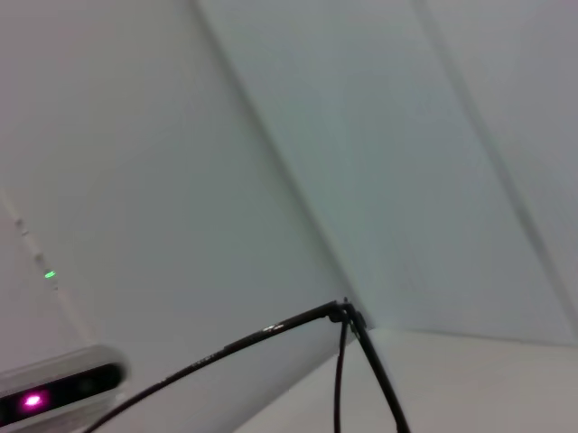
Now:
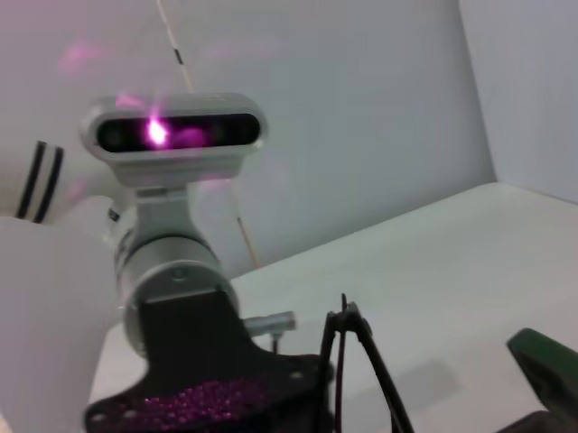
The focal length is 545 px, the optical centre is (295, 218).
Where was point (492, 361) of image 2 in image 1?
out of view
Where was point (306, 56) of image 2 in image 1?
[197, 254]
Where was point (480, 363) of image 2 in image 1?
out of view
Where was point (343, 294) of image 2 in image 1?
out of view
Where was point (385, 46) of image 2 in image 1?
[264, 229]
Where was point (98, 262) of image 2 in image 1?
out of view
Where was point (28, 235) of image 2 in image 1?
out of view
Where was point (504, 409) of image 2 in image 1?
out of view
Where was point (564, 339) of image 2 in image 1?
out of view
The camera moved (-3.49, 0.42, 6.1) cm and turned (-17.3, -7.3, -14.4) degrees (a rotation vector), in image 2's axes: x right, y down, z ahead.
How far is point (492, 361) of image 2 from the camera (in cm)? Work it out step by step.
Same point in image 1: out of view, so can't triangulate
Estimated depth ~ 45.1 cm
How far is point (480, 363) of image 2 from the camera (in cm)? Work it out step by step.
Same point in image 1: out of view, so can't triangulate
Estimated depth ~ 45.2 cm
